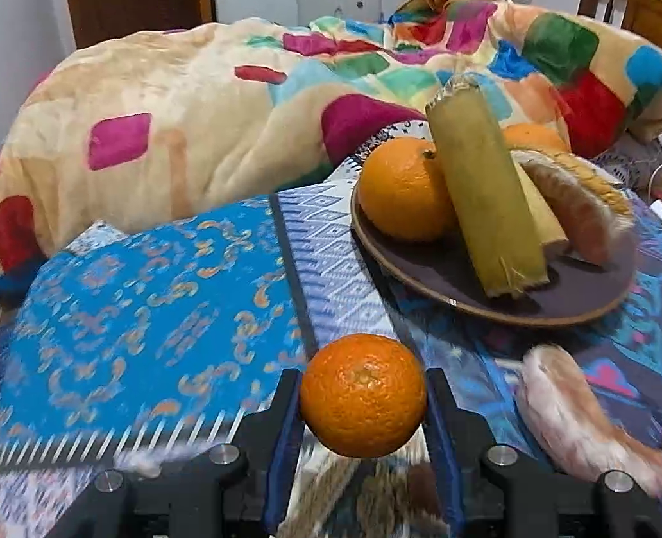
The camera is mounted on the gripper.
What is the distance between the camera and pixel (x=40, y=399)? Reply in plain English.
The depth is 17.4 cm.
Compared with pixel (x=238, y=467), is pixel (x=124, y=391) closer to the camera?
No.
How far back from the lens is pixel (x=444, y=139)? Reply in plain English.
Pixel (x=444, y=139) sits about 18.3 cm away.
